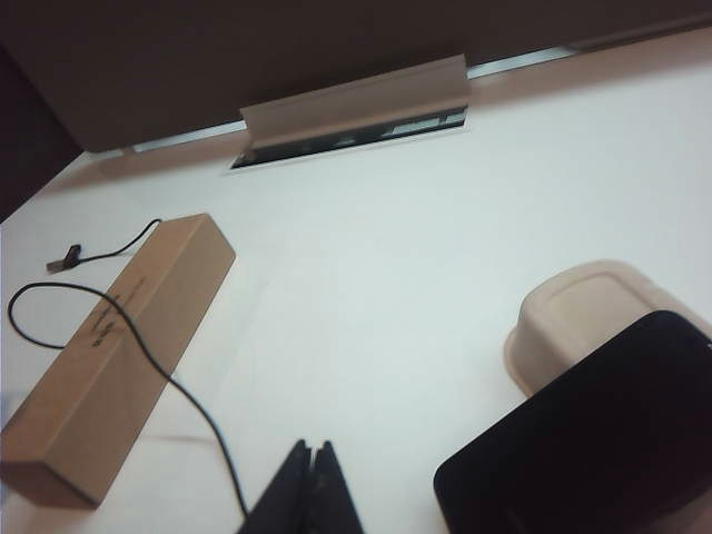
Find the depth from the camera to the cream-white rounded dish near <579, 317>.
Roughly 310 millimeters from the viewpoint.
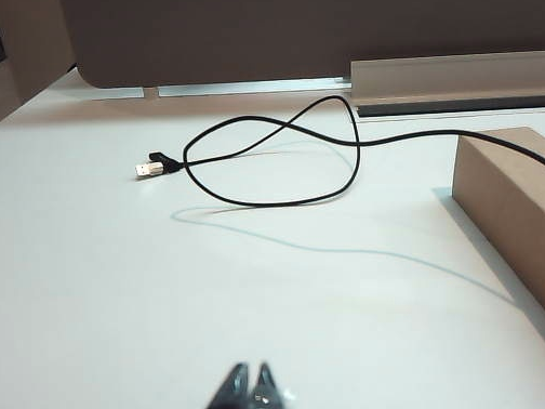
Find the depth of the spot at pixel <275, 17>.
Roughly 729 millimeters from the viewpoint.
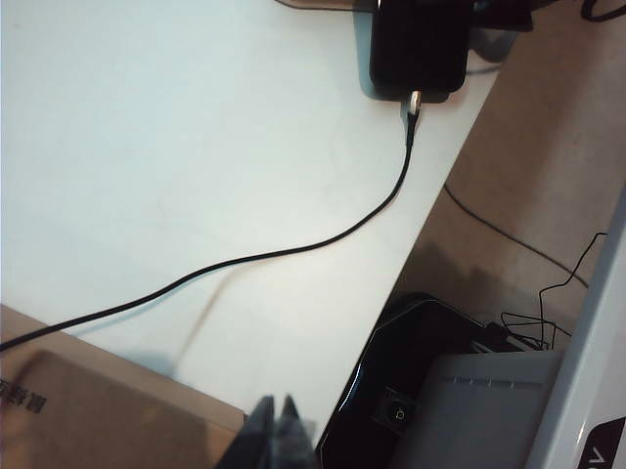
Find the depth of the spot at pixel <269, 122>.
Roughly 356 millimeters from the viewpoint.
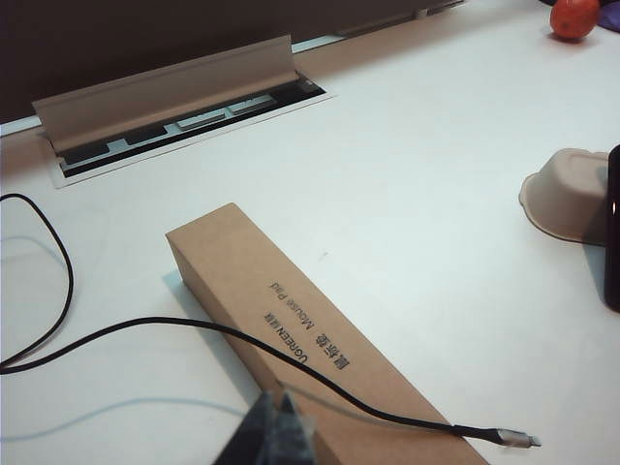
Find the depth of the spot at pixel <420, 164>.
Roughly 548 millimeters from the viewpoint.
